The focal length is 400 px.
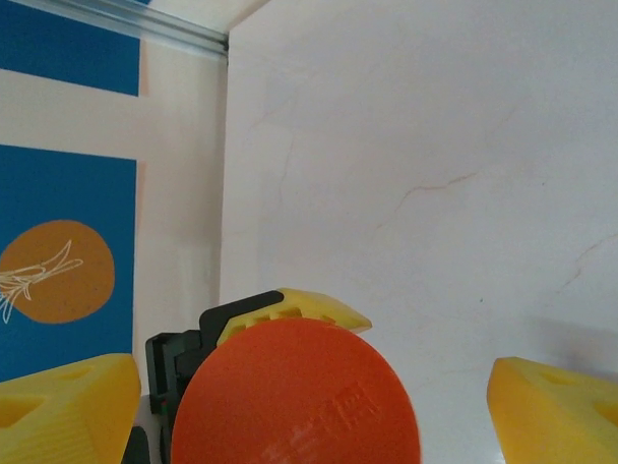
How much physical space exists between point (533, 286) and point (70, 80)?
68.8 cm

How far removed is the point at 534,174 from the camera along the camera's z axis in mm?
295

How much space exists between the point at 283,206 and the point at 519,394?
48.7 cm

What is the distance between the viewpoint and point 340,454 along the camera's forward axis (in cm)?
8.3

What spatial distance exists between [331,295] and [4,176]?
1.654 feet

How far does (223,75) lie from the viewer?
76.8cm

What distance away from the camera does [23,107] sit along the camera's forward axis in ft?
1.917

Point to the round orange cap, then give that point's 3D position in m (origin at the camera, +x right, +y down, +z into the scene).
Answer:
[295,406], at (-0.003, 0.038, 0.086)

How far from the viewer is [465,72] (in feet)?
1.117

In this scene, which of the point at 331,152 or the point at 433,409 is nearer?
the point at 433,409

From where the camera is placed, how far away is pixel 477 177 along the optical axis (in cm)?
33.0

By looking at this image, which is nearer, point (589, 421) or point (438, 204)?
point (589, 421)

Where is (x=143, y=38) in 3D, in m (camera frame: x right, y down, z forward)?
(-0.285, -0.334, 0.682)

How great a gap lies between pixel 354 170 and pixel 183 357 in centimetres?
31.3

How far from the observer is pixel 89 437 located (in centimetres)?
7.5

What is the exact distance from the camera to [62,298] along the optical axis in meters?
0.621

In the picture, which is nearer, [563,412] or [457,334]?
[563,412]

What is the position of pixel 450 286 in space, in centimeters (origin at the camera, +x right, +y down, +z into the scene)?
(12.4, 4.7, 34.8)
